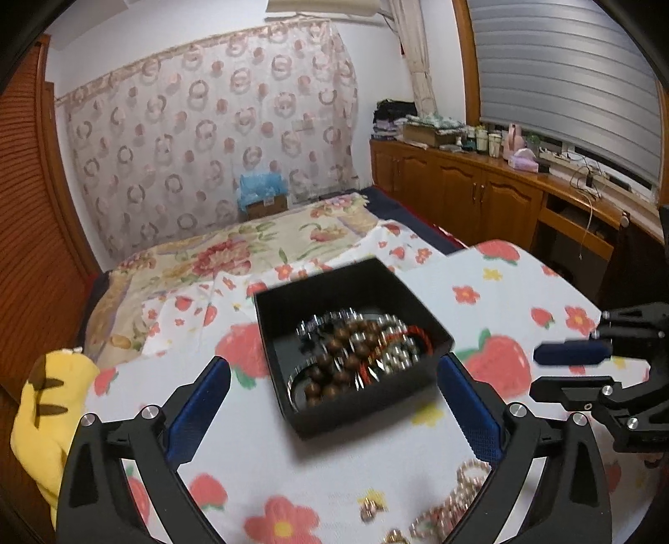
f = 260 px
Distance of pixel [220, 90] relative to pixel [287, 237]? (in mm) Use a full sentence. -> The vector from pixel [287, 237] to pixel [220, 90] has a length of 1350 millimeters.
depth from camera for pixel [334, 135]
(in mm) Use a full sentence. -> Pixel [334, 135] is at a depth of 1810 millimeters.
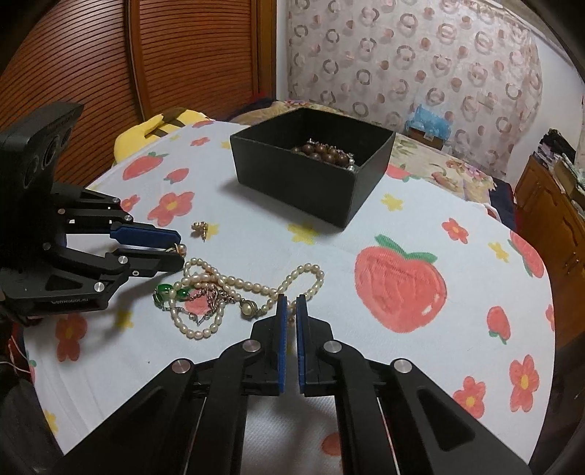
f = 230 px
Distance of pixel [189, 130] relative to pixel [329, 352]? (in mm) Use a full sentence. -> The vector from pixel [329, 352] to pixel [189, 130] has a length of 450 millimeters.
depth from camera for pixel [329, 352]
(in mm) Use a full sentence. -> Pixel [329, 352] is at a depth of 75 millimeters.
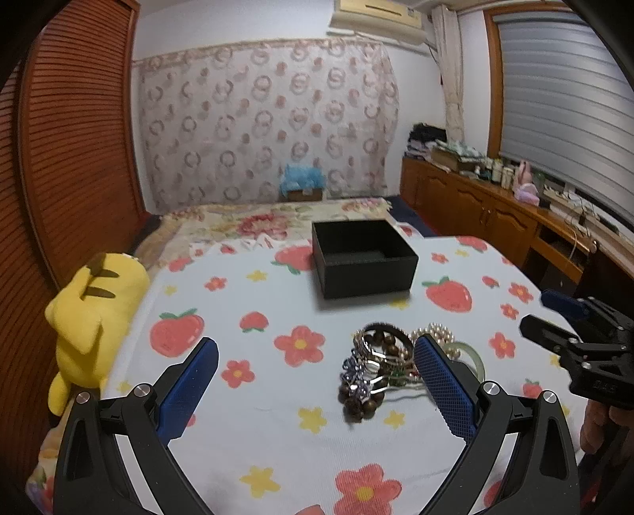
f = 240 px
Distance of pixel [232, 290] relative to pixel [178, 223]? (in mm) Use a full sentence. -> The vector from pixel [178, 223] to pixel [232, 290] has a length of 1053 millimeters.
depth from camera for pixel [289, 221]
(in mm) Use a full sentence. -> Pixel [289, 221] is at a depth of 1247 millimeters.
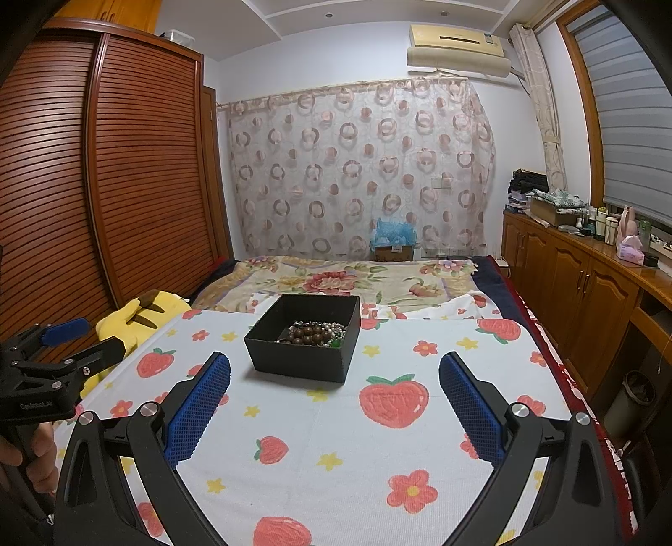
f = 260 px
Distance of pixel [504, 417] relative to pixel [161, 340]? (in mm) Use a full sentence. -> The vector from pixel [161, 340] to pixel [504, 417] has a length of 533 millimeters.
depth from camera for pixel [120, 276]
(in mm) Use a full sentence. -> Pixel [120, 276] is at a depth of 741 millimeters.
